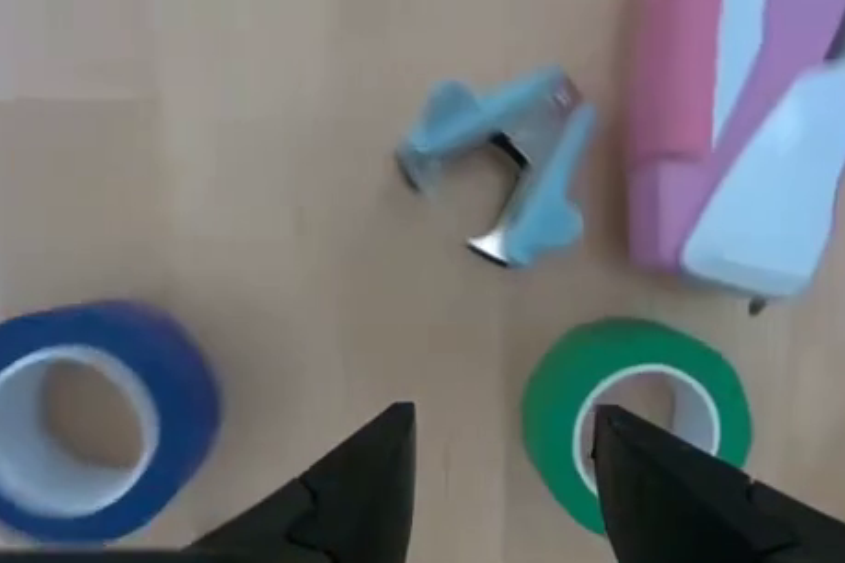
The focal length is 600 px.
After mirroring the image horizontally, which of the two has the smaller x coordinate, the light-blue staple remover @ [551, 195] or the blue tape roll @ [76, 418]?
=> the light-blue staple remover
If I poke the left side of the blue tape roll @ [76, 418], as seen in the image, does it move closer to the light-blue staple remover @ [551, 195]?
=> yes
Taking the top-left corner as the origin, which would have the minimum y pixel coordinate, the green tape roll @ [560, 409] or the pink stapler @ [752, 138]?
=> the pink stapler
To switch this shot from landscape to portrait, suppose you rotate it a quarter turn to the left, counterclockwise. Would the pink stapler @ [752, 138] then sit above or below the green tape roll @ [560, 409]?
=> above
